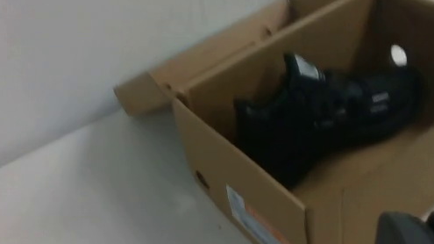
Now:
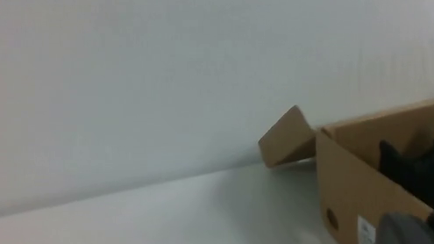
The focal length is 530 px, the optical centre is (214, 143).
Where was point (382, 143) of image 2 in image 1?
[236, 100]
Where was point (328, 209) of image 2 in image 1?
[197, 171]
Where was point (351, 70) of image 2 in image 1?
[194, 0]
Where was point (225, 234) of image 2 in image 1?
[103, 208]
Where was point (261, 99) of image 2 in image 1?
[109, 48]
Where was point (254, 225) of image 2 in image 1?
[129, 190]
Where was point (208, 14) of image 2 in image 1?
out of view
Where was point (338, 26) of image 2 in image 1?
out of view
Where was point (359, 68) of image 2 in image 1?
out of view
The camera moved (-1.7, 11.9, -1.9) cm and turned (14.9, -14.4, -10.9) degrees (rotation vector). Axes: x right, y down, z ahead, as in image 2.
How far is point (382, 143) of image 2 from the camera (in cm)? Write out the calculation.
Same point in image 1: (236, 100)
Lens distortion: small
Without the rotation = (236, 100) rotated by (-14.9, 14.4, 10.9) degrees = (370, 259)
Disparity in y = 259 - 143 = 116 px
Pixels from centre = 259 - 143 = 116 px
Depth = (focal length · move down - pixels from centre · move ahead) / disparity = (530 · 11.9 - 116 · (-1.9)) / 116 = (6307 - (-220.4)) / 116 = 6527.4 / 116 = 56.3 cm
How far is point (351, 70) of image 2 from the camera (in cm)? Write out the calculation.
Same point in image 1: (194, 0)
Lens distortion: small
Without the rotation = (194, 0) rotated by (-14.9, 14.4, 10.9) degrees = (342, 151)
Disparity in y = 151 - 70 = 81 px
Pixels from centre = 151 - 143 = 8 px
Depth = (focal length · move down - pixels from centre · move ahead) / disparity = (530 · 11.9 - 8 · (-1.9)) / 81 = (6307 - (-15.2)) / 81 = 6322.2 / 81 = 78.1 cm
